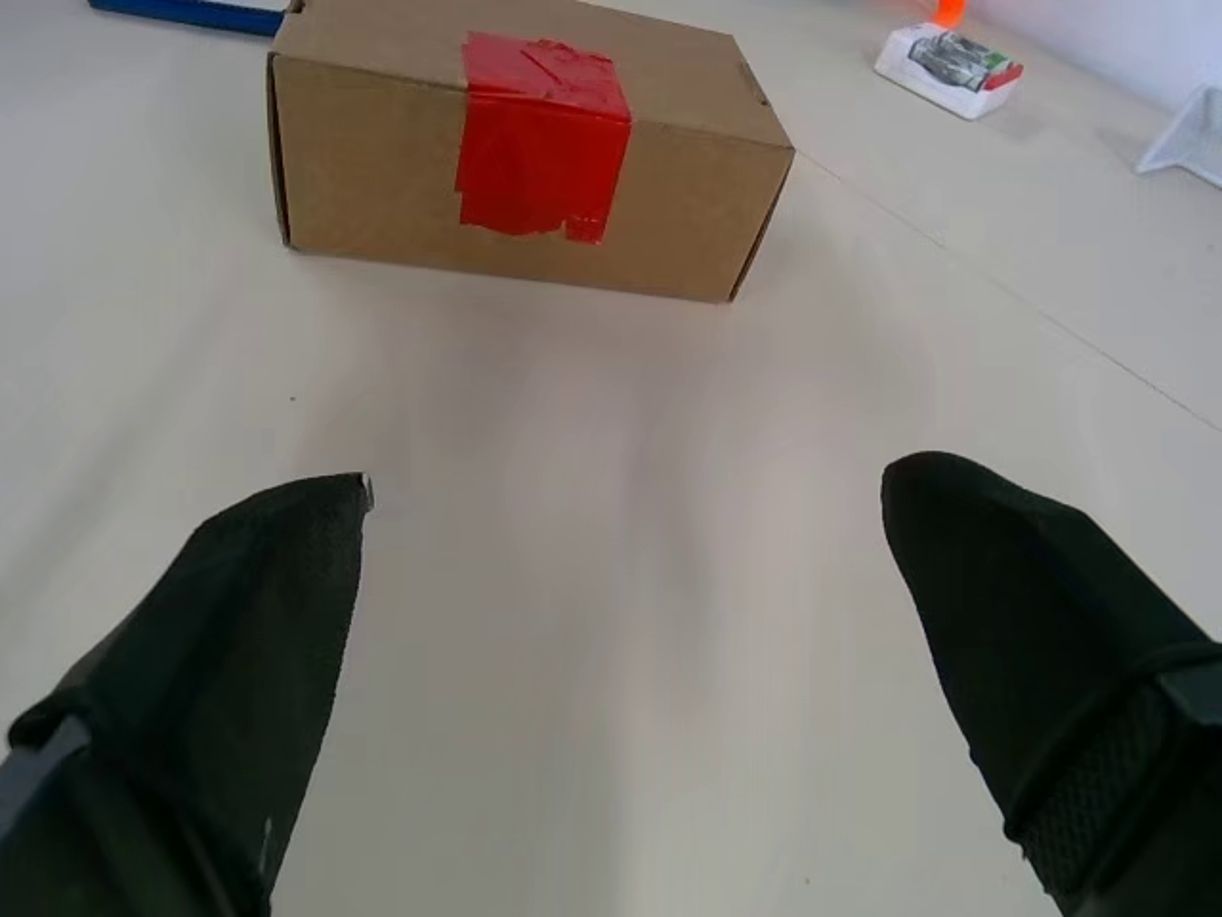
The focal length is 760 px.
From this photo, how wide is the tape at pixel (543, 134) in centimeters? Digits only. 4.7
